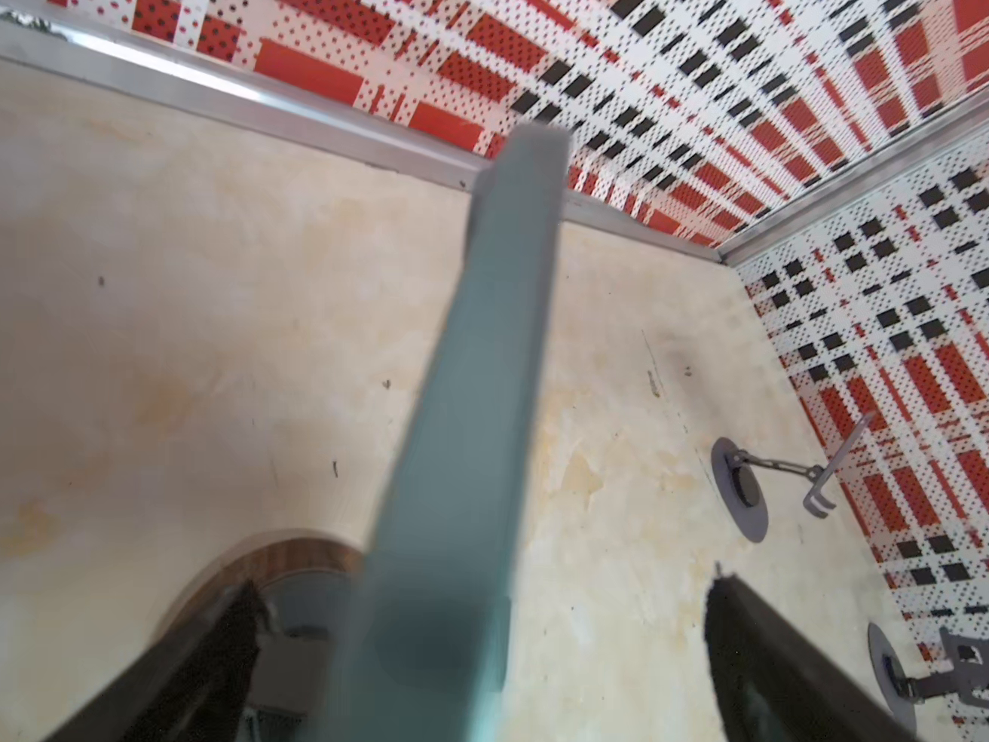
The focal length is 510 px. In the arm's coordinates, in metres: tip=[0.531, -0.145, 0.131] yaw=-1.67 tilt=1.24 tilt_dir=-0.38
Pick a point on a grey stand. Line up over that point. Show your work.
Grey stand: at (735, 464)
Going straight down, the gripper lands at: (254, 666)
Gap right in the image ~ 0.385 m
Gap up in the image ~ 0.167 m
Image right, in the arm's axes = (cos(yaw), sin(yaw)) = (cos(-1.67), sin(-1.67)) = (-0.099, -0.995)
Image up, in the arm's axes = (-sin(yaw), cos(yaw)) = (0.995, -0.099)
Move = gap right * image right + gap up * image up = 0.385 * (-0.099, -0.995) + 0.167 * (0.995, -0.099) = (0.128, -0.400) m
Goal = tip + move = (0.531, -0.145) + (0.128, -0.400) = (0.659, -0.545) m
Length of the move = sqrt(0.128**2 + (-0.400)**2) = 0.420 m
Lined up to begin with (within 0.02 m)? 0.420 >= 0.02, so no
